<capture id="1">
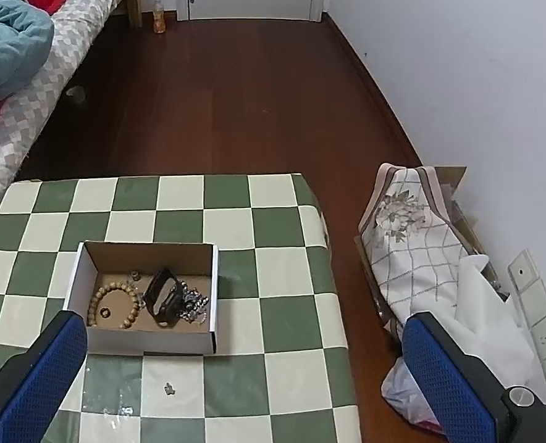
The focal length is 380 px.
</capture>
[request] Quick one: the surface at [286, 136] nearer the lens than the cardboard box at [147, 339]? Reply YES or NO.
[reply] NO
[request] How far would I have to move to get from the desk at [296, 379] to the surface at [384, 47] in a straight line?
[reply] Estimated: 59.5 inches.
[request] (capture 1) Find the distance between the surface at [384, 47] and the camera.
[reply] The camera is 59.6 inches from the surface at [384, 47].
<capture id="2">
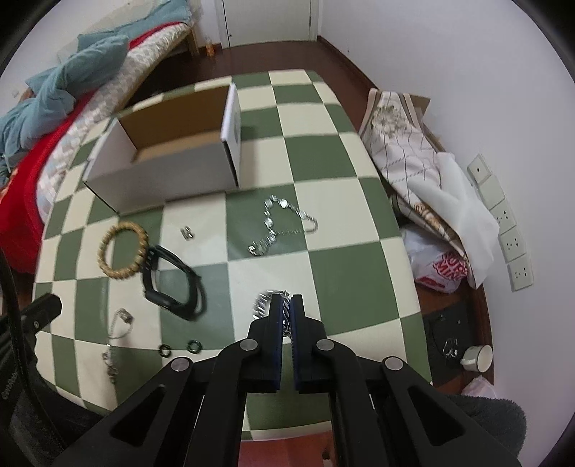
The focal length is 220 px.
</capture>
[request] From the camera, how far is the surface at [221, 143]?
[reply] Maybe 6.9 inches.
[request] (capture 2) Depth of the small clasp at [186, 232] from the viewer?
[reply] Around 8.3 inches.
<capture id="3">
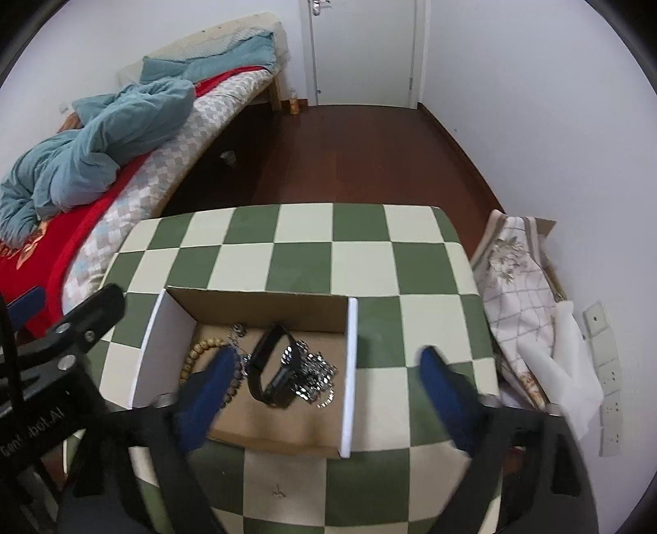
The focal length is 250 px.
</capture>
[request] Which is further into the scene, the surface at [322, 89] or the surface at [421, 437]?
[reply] The surface at [322, 89] is the farther one.
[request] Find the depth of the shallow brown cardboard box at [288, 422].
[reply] I'd say 8.1 inches.
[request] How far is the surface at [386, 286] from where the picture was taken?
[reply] About 11.2 inches from the camera.
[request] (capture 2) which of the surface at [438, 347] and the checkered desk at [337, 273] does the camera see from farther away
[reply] I'd go with the surface at [438, 347].
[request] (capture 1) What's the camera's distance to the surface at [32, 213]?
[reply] 22.0 inches.
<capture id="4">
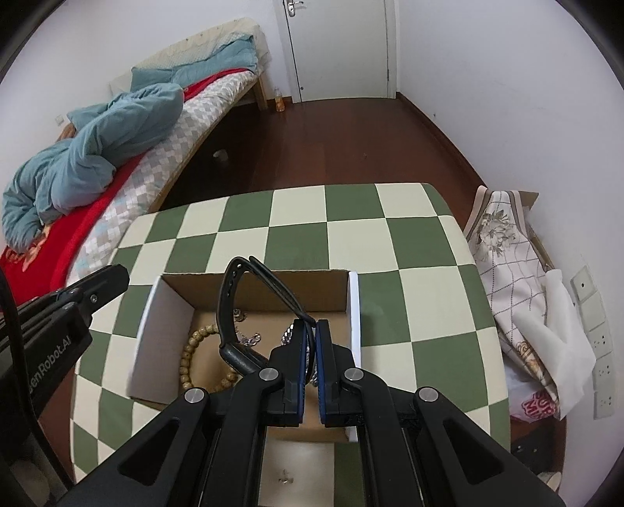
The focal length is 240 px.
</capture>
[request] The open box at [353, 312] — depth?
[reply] Looks like 6.2 inches.
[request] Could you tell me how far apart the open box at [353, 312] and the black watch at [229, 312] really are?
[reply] Close to 3.1 inches.
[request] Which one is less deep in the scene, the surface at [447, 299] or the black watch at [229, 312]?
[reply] The closer one is the black watch at [229, 312].
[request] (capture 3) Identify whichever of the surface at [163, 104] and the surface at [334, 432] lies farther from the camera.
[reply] The surface at [163, 104] is the farther one.
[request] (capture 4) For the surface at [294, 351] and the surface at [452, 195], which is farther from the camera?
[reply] The surface at [452, 195] is further away.
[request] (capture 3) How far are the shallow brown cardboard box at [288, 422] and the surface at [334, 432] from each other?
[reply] Around 1.7 inches.
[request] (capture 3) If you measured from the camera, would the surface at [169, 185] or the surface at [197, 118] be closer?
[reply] The surface at [169, 185] is closest.
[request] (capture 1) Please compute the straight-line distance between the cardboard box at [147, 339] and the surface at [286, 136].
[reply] My estimate is 46.8 inches.
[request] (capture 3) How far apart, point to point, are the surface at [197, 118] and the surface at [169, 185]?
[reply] Roughly 14.1 inches in a straight line.
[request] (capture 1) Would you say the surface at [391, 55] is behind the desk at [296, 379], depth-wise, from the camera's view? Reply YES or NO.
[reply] YES
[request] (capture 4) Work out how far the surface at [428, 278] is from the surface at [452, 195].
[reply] My estimate is 37.6 inches.
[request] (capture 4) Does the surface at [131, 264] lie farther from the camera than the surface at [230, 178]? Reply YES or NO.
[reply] NO
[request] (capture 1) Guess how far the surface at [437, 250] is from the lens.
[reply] 35.1 inches or so.
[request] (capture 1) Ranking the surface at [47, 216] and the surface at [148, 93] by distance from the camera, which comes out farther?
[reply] The surface at [148, 93], by depth.
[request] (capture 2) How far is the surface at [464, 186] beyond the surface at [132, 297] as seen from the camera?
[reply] 9.3 inches more distance.
